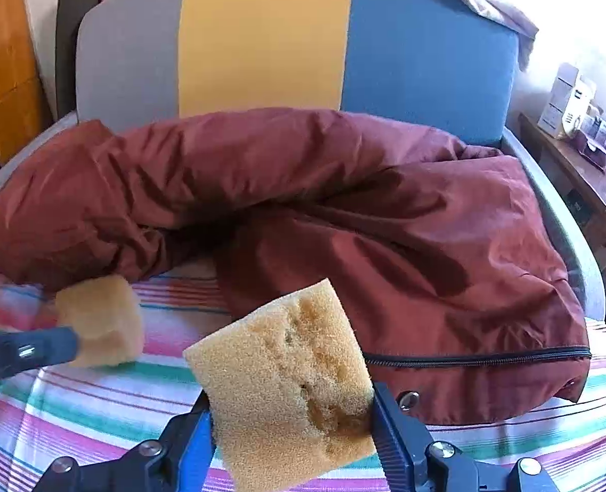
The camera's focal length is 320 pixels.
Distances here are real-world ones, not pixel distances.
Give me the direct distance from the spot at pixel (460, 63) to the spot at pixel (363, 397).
70 cm
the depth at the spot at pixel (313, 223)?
18 cm
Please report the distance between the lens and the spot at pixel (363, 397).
10 cm
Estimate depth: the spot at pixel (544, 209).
42 cm
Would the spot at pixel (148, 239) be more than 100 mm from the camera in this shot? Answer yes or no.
yes
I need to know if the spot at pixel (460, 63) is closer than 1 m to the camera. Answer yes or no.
yes
